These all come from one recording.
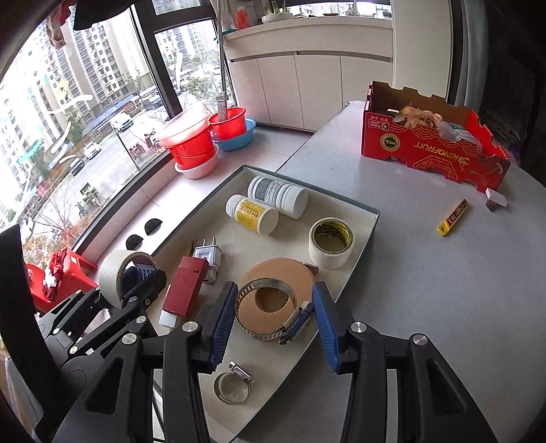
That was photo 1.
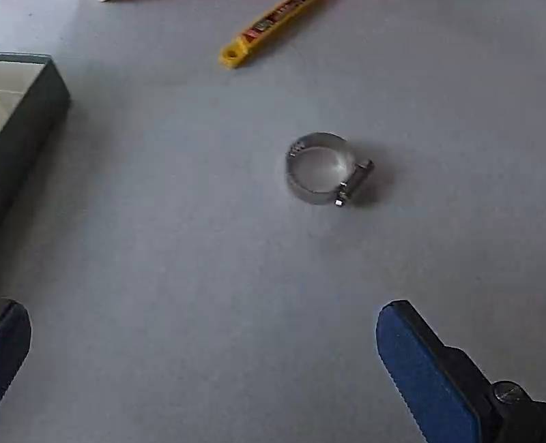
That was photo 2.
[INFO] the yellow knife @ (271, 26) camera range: 25 centimeters.
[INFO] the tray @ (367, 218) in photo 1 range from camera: 23 centimeters.
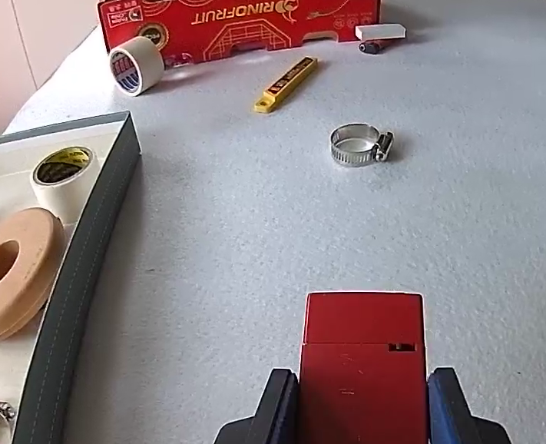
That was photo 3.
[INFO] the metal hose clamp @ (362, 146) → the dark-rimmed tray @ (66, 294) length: 22 centimeters.
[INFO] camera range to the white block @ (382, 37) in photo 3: 46 centimeters.
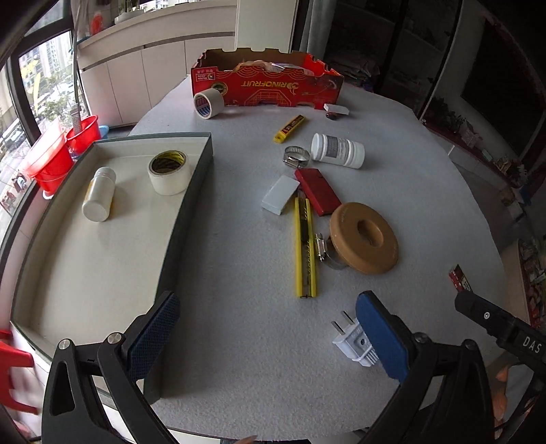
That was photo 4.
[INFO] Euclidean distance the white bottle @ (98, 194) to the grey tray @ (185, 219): 11 centimeters.
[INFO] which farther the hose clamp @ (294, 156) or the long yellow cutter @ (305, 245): The hose clamp.
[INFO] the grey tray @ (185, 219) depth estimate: 19 centimeters.
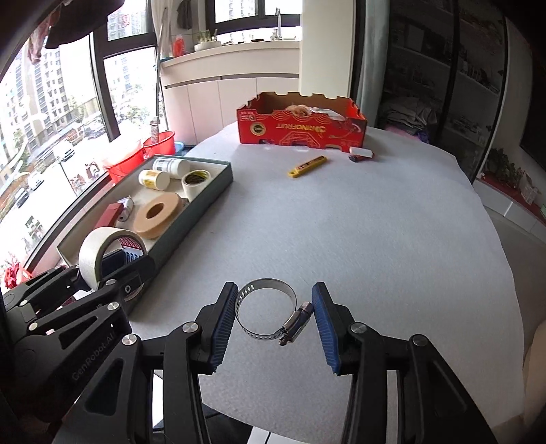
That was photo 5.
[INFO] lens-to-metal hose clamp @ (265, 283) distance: 14 centimeters.
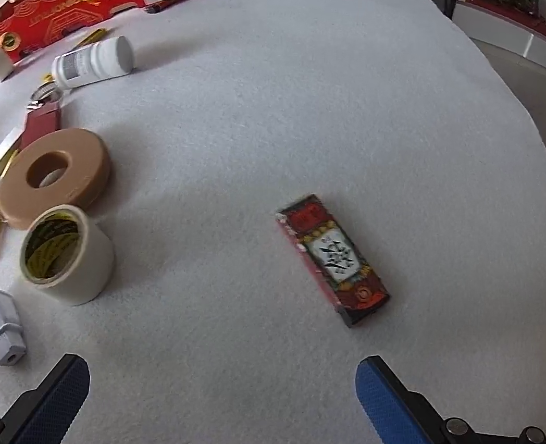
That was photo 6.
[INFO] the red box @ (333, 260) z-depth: 15 centimeters.
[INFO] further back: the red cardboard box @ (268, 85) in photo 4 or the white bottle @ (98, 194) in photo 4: The red cardboard box.
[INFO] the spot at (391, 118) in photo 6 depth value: 21 centimeters.
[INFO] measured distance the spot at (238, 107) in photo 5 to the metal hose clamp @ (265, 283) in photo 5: 141 centimeters.
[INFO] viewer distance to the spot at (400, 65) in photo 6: 24 centimeters.
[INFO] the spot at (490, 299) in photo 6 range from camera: 15 centimeters.
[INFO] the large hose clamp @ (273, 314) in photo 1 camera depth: 17 centimeters.
